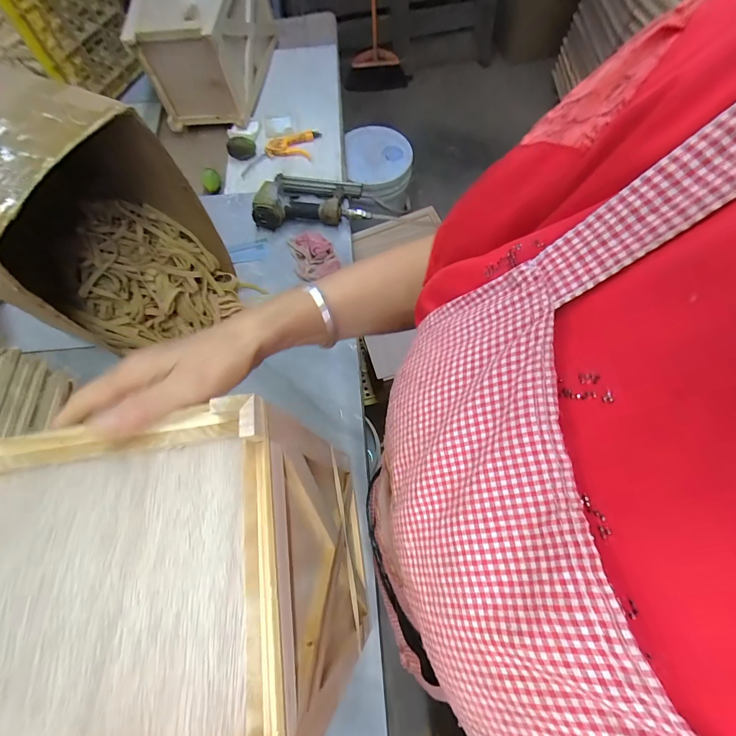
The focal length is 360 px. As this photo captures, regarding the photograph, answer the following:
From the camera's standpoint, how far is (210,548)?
22.7cm

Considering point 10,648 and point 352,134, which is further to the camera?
point 352,134

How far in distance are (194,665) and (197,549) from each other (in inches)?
2.31

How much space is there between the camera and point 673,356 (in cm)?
13.7

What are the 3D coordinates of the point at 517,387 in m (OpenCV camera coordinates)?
(0.071, 0.009, 0.174)

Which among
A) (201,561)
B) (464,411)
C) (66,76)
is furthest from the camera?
(66,76)

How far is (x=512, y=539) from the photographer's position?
0.158 m

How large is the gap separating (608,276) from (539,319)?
0.033 m

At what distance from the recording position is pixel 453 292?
0.233 meters

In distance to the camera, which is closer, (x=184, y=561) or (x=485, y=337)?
(x=485, y=337)

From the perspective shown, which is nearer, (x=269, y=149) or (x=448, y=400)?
(x=448, y=400)

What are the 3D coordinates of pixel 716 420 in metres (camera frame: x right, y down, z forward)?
(0.119, 0.018, 0.124)

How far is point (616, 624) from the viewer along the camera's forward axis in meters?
0.120

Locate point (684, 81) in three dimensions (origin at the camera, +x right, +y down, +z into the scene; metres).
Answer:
(0.138, -0.125, 0.159)

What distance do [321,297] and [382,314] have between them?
63 millimetres

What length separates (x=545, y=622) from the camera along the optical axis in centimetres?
13.6

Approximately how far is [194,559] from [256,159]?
99.7 centimetres

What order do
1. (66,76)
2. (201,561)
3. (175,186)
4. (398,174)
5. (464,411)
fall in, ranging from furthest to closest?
1. (398,174)
2. (66,76)
3. (175,186)
4. (201,561)
5. (464,411)

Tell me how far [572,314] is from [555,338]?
14mm

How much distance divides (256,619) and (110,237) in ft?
2.212

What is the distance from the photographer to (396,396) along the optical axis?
0.793 ft

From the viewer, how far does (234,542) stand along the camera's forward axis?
0.740 feet

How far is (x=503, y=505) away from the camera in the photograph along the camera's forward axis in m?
0.164
